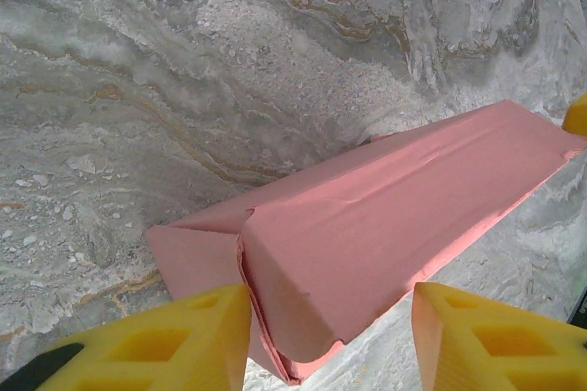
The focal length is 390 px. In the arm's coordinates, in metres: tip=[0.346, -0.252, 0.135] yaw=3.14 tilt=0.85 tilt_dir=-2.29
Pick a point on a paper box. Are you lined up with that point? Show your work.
Paper box: at (330, 243)
Spot straight below the gripper: (330, 306)
Error right in the picture ≈ 0.005 m
Error up in the picture ≈ 0.014 m
Picture right, in the arm's axes = (cos(yaw), sin(yaw)) = (cos(3.14), sin(3.14)) = (-1.000, 0.002)
Picture up, in the arm's axes = (-sin(yaw), cos(yaw)) = (-0.002, -1.000)
Move = error right · picture right + error up · picture up = 0.005 · (-1.000, 0.002) + 0.014 · (-0.002, -1.000) = (-0.005, -0.014) m
New position = tip + move = (0.346, -0.252) + (-0.005, -0.014) = (0.341, -0.266) m
Length of the move = √((-0.005)² + (-0.014)²) = 0.015 m
Lined up (within 0.02 m)? 0.015 < 0.02, so yes
